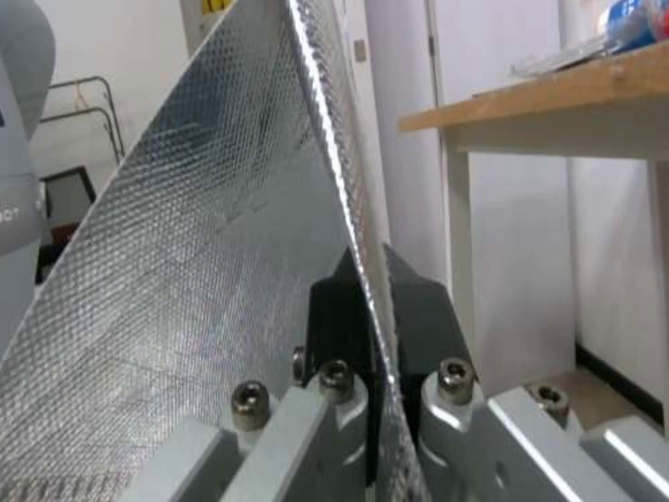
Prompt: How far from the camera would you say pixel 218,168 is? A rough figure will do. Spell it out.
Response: fifteen centimetres

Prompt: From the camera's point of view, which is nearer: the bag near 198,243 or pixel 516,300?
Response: the bag near 198,243

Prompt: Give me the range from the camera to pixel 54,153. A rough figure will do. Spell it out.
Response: two hundred ninety-two centimetres

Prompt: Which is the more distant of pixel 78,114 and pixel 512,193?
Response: pixel 78,114

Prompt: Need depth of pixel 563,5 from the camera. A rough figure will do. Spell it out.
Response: one hundred twenty-nine centimetres

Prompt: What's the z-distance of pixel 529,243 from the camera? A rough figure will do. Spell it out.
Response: one hundred thirty-nine centimetres

